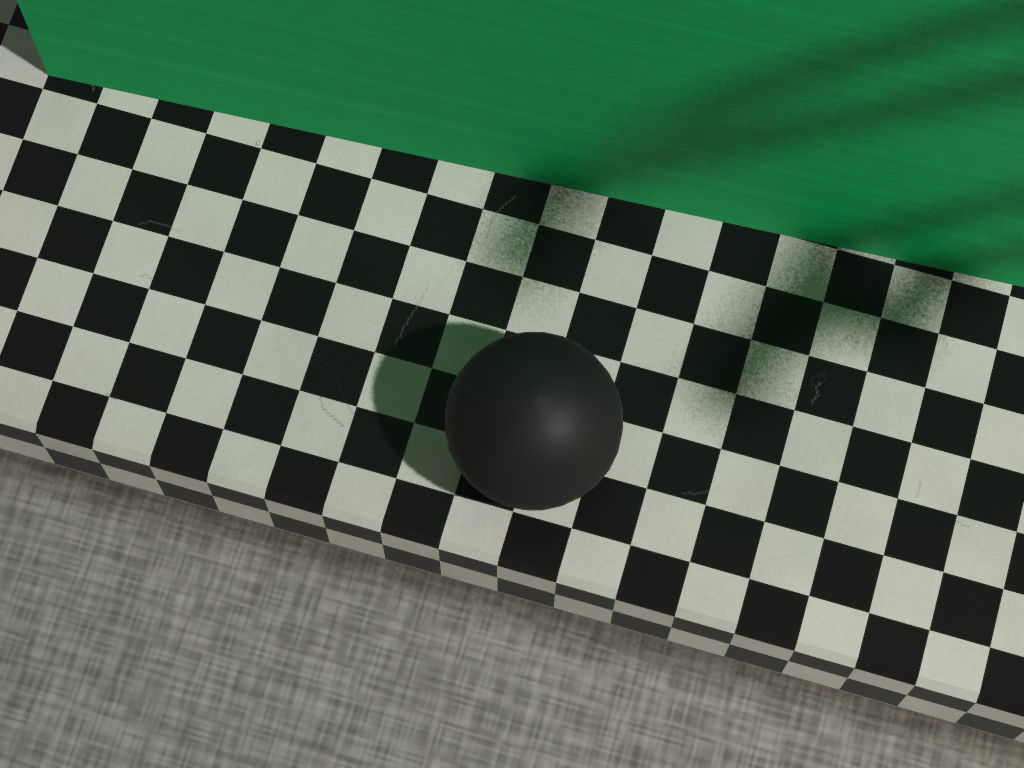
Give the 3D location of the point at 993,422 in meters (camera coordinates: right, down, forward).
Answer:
(0.114, 0.009, 0.543)

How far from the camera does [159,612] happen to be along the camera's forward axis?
1.298 m

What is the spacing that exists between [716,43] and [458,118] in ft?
0.278

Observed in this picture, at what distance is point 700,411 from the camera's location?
54.4 centimetres

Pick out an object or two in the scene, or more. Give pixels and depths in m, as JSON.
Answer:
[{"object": "ball", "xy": [533, 421], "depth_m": 0.501}]

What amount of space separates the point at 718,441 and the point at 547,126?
84 mm

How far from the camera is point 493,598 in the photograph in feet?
4.269

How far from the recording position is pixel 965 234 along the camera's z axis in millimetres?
533

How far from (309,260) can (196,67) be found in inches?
2.09

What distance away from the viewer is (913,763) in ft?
4.175

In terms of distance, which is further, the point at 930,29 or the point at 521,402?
the point at 521,402

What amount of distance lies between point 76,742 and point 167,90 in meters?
0.777

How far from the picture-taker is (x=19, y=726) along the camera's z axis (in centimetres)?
127.7

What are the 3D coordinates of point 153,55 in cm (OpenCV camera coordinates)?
(-8.5, -7.8, 54.5)

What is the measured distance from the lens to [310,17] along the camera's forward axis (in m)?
0.507

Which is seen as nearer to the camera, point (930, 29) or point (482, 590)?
point (930, 29)

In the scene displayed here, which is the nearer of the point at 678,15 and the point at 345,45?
the point at 678,15

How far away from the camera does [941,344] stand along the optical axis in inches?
21.63
